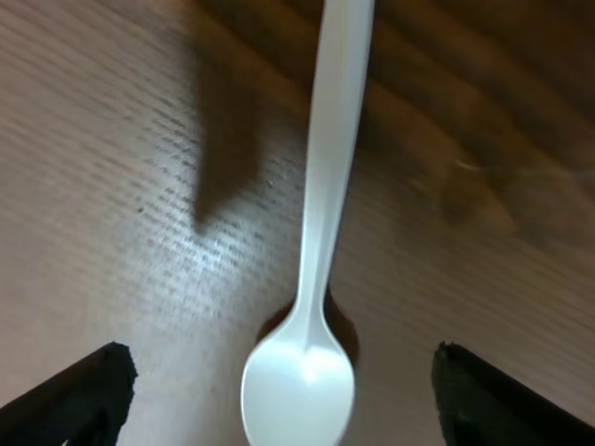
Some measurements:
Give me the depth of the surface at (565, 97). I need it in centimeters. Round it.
about 10cm

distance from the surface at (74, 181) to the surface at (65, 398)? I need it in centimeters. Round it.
about 7cm

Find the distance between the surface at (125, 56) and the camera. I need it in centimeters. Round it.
about 10cm

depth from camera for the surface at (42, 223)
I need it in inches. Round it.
about 5in

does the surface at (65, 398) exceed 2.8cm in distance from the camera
yes

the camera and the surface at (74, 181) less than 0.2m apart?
yes

